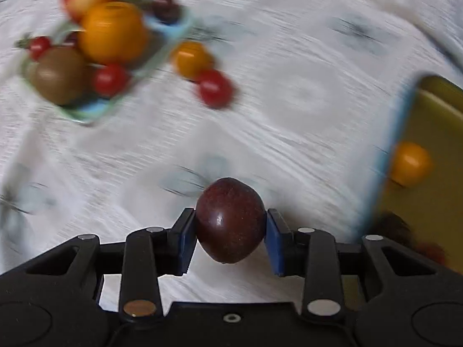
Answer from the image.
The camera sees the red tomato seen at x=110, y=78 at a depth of 0.268 m.
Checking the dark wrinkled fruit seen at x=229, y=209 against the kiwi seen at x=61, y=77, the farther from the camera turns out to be the kiwi.
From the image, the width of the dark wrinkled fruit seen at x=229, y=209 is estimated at 0.035 m.
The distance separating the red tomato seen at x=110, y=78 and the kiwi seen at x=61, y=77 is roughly 0.047 m.
